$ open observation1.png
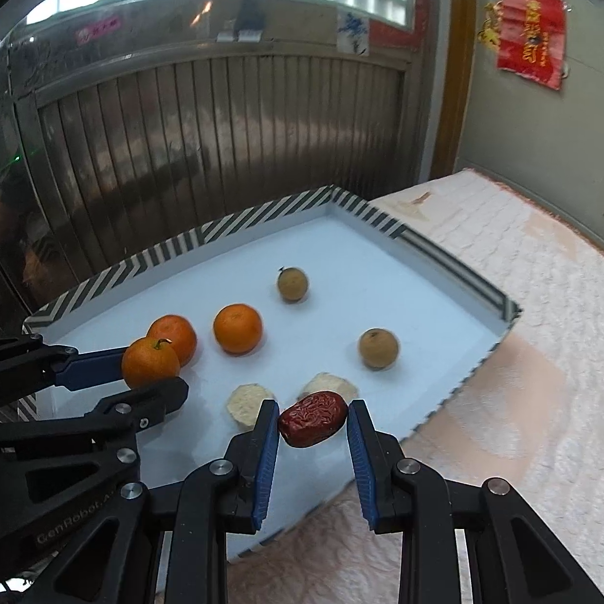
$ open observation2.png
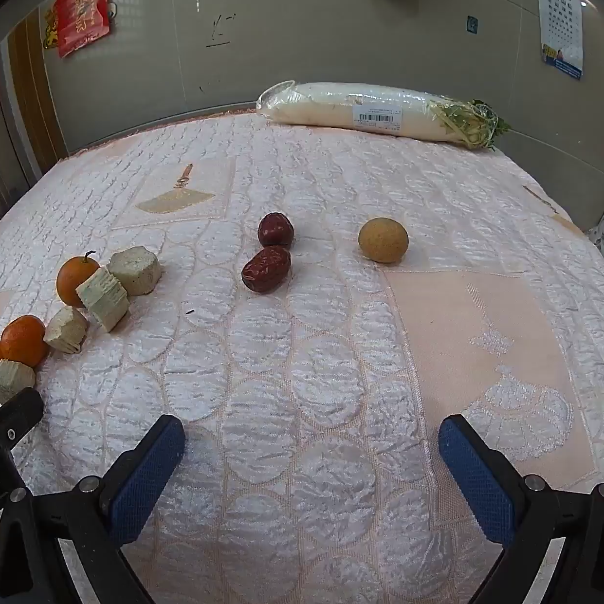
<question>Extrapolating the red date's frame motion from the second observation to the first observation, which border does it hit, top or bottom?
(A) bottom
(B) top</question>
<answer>A</answer>
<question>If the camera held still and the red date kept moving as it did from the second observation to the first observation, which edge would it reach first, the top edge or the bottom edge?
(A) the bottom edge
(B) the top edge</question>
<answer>A</answer>
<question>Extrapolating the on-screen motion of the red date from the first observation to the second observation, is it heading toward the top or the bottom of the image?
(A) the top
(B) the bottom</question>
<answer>A</answer>
